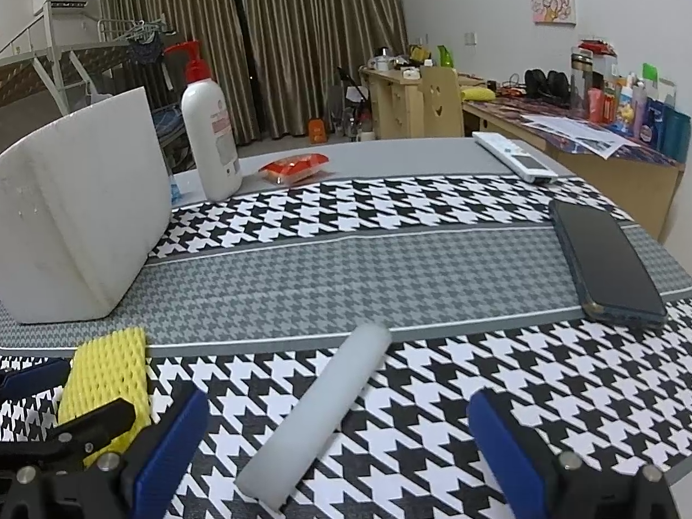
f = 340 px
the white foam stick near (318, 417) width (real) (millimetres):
23
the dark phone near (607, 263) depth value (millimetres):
192
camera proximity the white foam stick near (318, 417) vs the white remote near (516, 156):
white foam stick
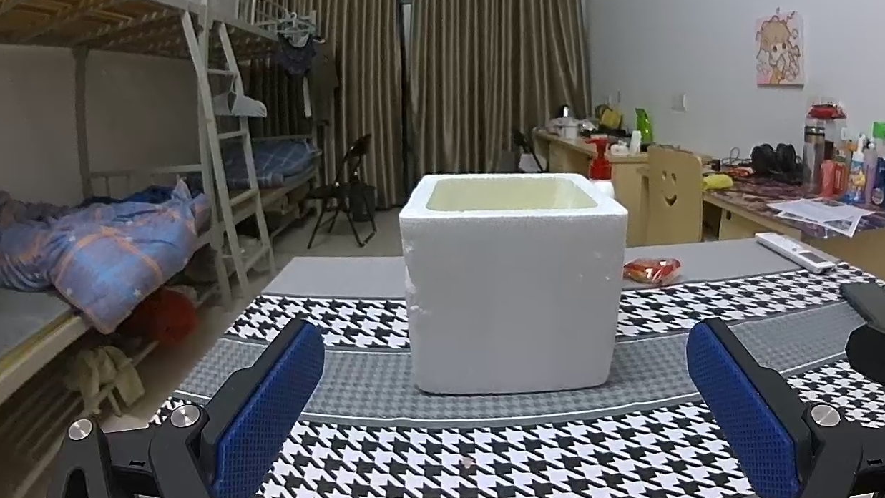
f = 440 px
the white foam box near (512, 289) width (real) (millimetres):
166
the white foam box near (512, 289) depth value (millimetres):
325
